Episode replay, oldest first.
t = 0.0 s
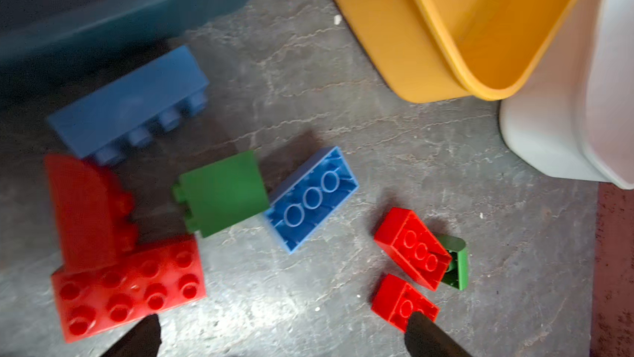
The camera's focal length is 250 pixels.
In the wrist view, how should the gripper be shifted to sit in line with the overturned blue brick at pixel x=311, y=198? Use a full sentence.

The planar move that aligns the end effector with the overturned blue brick at pixel x=311, y=198 is 2.0 cm right and 0.7 cm up.

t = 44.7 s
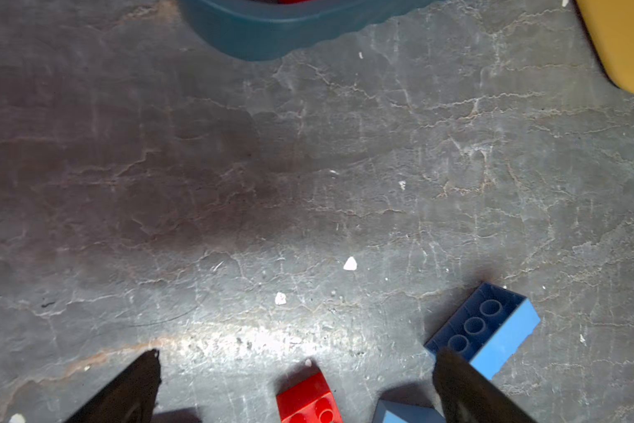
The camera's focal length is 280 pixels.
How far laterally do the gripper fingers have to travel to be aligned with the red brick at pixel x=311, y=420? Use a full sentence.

The TCP must translate sideways to align with the red brick at pixel x=311, y=420, by 0.9 cm right.

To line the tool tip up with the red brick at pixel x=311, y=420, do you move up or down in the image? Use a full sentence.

In image space, the end effector points at the red brick at pixel x=311, y=420 after moving down.

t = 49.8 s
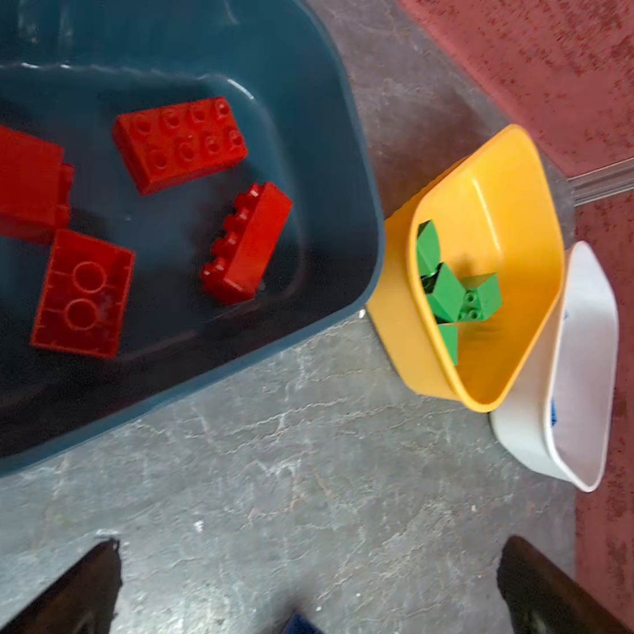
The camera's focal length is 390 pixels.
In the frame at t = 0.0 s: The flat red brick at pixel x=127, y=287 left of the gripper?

Yes.

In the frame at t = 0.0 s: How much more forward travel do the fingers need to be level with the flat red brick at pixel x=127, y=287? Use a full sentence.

The along-axis distance from the fingertips to the flat red brick at pixel x=127, y=287 works out to 3.0 cm.

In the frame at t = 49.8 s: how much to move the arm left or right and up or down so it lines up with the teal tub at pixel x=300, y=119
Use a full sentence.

The in-plane displacement between the gripper axis and the teal tub at pixel x=300, y=119 amounts to 0.2 cm left and 9.5 cm up.

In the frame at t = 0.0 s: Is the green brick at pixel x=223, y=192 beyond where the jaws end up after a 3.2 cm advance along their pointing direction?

Yes.

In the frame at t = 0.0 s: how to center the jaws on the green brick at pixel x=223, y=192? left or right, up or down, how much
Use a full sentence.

Aligning the claw with the green brick at pixel x=223, y=192 in the tool frame takes 2.9 cm left and 2.6 cm up.

